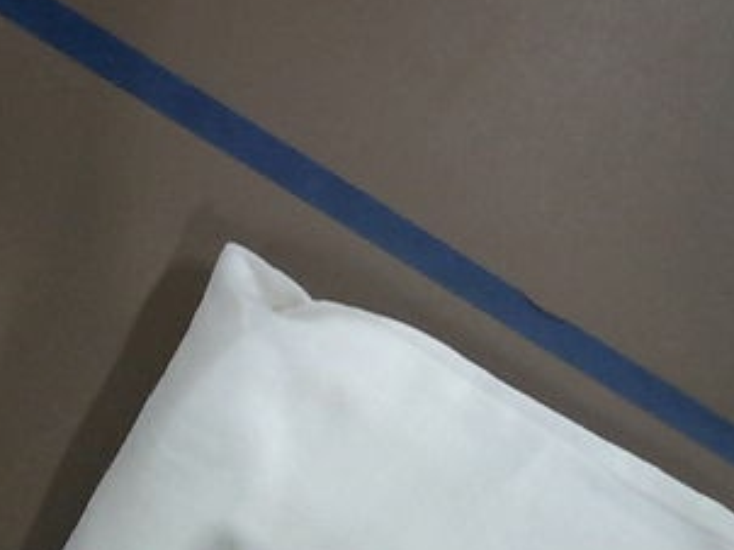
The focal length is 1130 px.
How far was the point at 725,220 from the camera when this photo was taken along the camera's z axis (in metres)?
0.320

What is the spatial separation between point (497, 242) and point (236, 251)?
0.071 meters

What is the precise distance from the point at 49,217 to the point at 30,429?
4.8 cm

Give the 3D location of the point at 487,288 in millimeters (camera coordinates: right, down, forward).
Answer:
(31, 3, 295)

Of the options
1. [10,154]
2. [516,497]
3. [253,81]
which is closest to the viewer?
[10,154]

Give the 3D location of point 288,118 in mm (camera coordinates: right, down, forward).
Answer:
(-19, -38, 274)

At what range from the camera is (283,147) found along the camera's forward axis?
0.273 m

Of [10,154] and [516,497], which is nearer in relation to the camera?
[10,154]

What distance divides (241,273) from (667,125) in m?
0.128

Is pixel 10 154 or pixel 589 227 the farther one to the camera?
pixel 589 227

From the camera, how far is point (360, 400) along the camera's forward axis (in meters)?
0.276

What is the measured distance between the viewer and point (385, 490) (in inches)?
11.00

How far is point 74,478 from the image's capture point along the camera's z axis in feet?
0.839

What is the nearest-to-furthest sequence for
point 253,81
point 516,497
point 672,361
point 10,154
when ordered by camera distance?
point 10,154
point 253,81
point 516,497
point 672,361

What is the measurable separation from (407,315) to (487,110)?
0.187 ft

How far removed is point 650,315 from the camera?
0.312m

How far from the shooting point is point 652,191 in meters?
0.312

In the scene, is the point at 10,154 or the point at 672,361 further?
the point at 672,361

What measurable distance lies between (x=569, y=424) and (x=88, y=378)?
124 millimetres

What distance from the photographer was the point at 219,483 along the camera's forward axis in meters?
0.264

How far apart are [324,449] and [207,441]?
0.094ft

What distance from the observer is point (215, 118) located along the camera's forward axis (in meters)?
0.267

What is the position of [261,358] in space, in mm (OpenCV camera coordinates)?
(-25, 20, 266)
